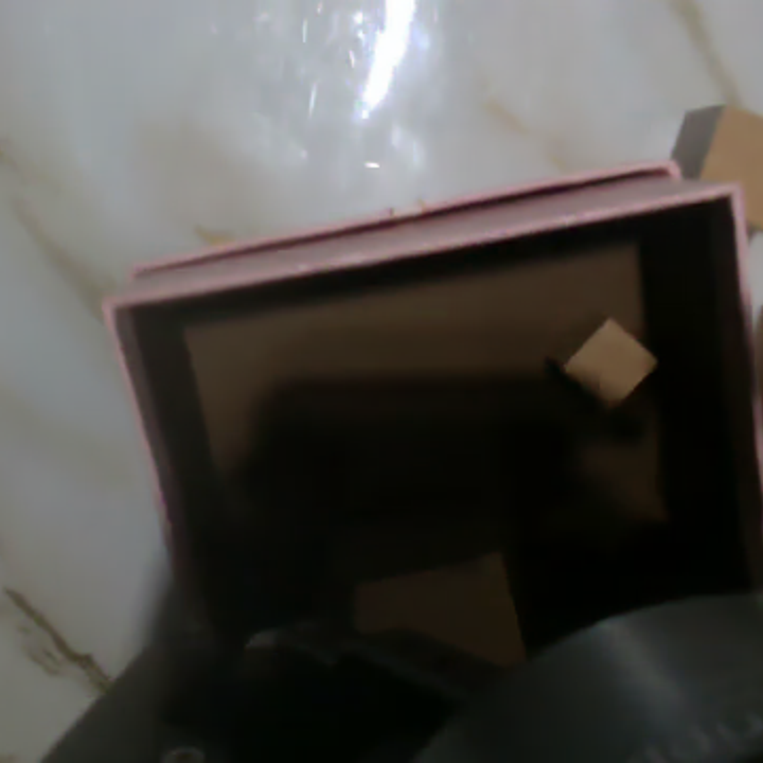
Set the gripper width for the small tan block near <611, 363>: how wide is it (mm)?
19 mm
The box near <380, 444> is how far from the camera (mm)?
302 mm
